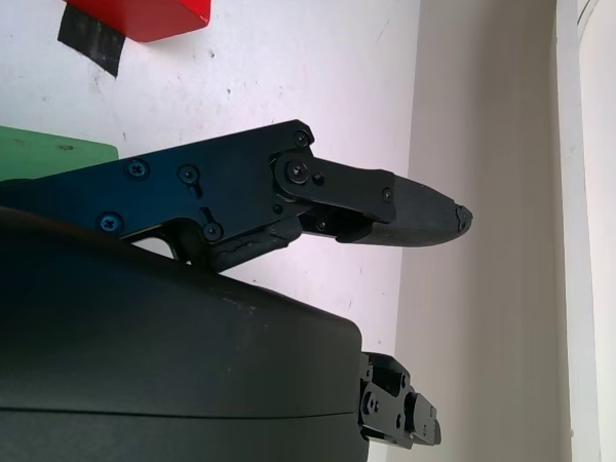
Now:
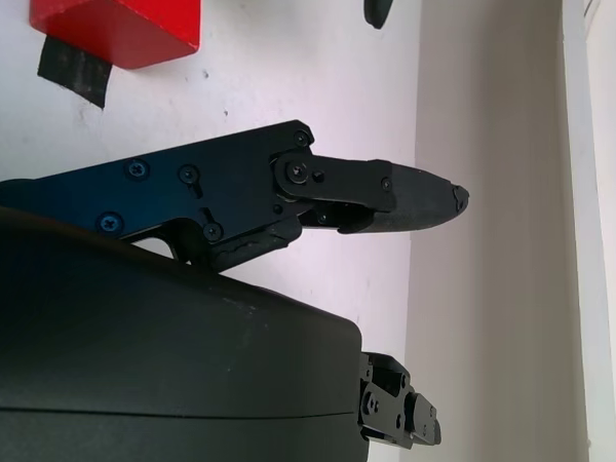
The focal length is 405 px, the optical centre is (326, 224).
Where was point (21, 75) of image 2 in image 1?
[41, 40]
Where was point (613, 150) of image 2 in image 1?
[603, 152]
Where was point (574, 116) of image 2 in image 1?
[565, 117]
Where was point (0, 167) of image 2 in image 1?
[21, 123]
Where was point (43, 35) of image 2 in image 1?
[64, 3]
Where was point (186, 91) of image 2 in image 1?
[193, 68]
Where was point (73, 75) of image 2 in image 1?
[90, 43]
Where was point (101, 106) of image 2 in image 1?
[114, 74]
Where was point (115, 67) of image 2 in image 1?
[128, 39]
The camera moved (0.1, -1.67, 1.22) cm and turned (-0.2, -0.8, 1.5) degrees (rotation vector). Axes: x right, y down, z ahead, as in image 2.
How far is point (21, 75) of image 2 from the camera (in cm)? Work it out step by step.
In image 1: (41, 40)
Lens distortion: small
Without the rotation = (41, 40) rotated by (0.2, 0.8, -1.5) degrees = (44, 47)
Disparity in y = 47 - 75 = -28 px
Pixels from centre = 47 - 224 = -177 px
Depth = (focal length * move down - pixels from centre * move ahead) / disparity = (405 * (-1.67) - (-177) * 1.22) / (-28) = (-676.35 - (-215.94)) / (-28) = -460.41 / (-28) = 16.4 cm
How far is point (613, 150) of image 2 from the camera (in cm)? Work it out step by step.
In image 1: (603, 152)
Lens distortion: small
Without the rotation = (603, 152) rotated by (0.2, 0.8, -1.5) degrees = (610, 142)
Disparity in y = 142 - 150 = -8 px, too small to triangulate
Depth by eye ~ 77.2 cm
